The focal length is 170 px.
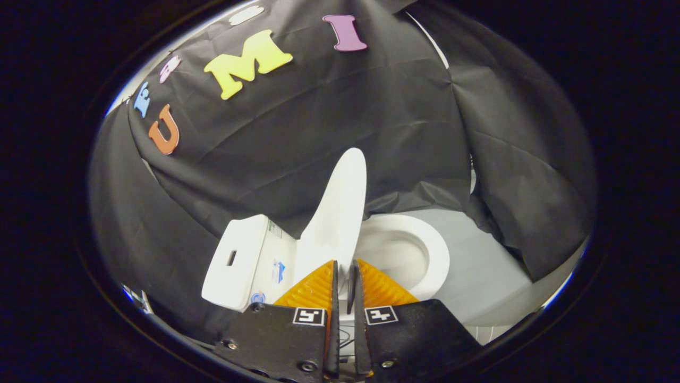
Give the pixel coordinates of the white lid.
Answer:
(340,213)

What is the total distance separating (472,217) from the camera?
0.73 meters

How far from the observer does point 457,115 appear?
0.57 m

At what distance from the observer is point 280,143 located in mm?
771

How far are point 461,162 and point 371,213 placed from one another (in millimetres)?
694

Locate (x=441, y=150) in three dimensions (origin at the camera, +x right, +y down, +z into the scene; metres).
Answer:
(0.488, -0.247, 0.746)

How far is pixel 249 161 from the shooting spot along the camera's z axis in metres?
0.81

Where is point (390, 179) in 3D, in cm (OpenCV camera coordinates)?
(26.0, -9.1, 96.2)

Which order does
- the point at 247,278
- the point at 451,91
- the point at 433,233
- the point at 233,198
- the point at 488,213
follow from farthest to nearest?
the point at 233,198 > the point at 488,213 > the point at 451,91 > the point at 433,233 > the point at 247,278

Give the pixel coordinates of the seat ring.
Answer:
[439, 255]

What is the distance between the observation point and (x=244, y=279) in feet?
1.02

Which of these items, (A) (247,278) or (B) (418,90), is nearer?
(A) (247,278)

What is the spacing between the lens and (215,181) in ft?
2.83

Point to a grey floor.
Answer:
[489, 276]

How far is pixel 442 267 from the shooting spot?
1.114 feet

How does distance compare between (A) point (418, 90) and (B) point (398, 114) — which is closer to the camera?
(A) point (418, 90)

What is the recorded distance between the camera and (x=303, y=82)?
57.8 cm

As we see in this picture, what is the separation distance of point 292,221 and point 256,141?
0.65 meters

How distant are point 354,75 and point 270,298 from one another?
973mm

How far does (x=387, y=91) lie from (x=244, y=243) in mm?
884
